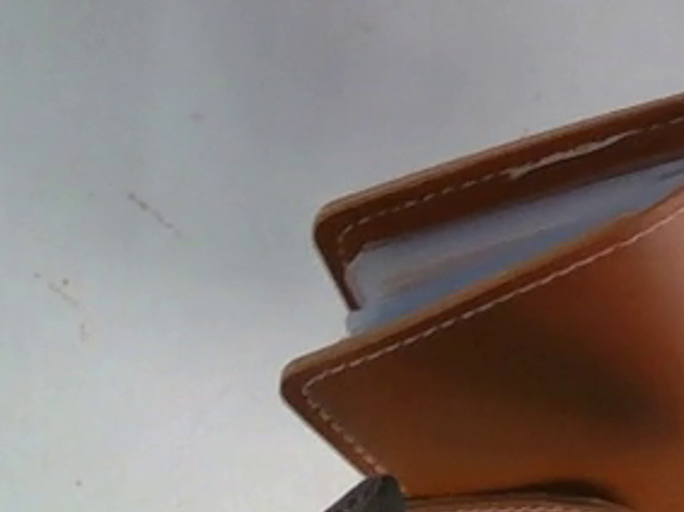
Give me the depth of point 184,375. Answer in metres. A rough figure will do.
Around 0.26 m
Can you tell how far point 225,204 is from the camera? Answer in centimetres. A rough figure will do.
Around 28 cm
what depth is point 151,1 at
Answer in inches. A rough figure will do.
Around 11 in
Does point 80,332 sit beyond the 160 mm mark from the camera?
Yep
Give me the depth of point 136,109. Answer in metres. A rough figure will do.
Around 0.27 m
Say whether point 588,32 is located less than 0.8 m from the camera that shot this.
Yep
